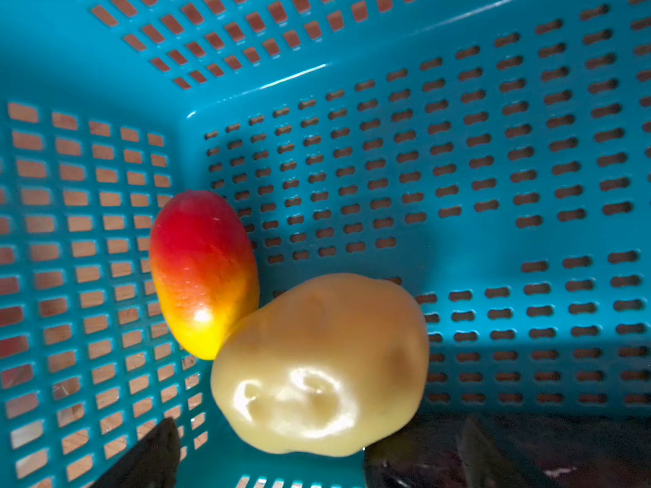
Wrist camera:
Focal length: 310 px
### What left-right shift would put the TCP in line with the teal basket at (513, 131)? I need it in inches. Number only. Positive means right.
+3.3

### how much sideways and how much vertical for the gripper to target the mango
I need it in inches. Number only. Use signs: + is right and down.
(-2.0, -0.8)

### In 3D, how far are the fingertips from the potato? I need it in inches. Number only.
0.8

### How far forward along the gripper's axis does the mango sit relative to the gripper's fingertips? I need it in inches. Number only.
2.3

### Based on the hand-eye camera, up or down to aim at the teal basket?
up

